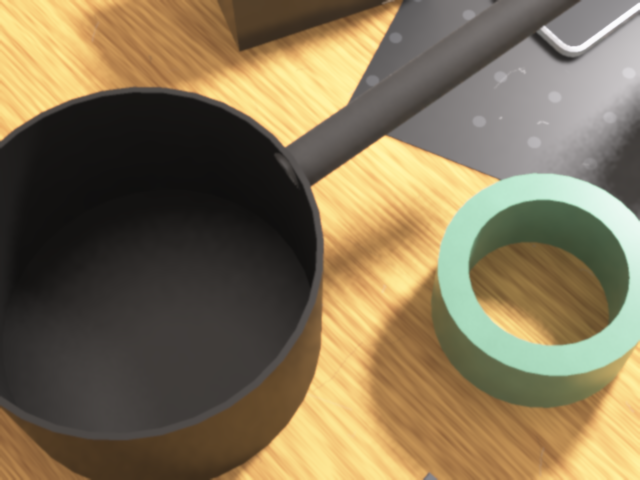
Input: what depth is pixel (513,183) at
Output: 569 mm.
Input: Is pixel (27,105) more in the foreground than pixel (609,238)?
Output: No.
Input: Estimate the camera's range to the pot near (185,262).
Output: 603 mm.
Input: How far does pixel (108,47) lie from the point of view of this shot?
Output: 668 mm.
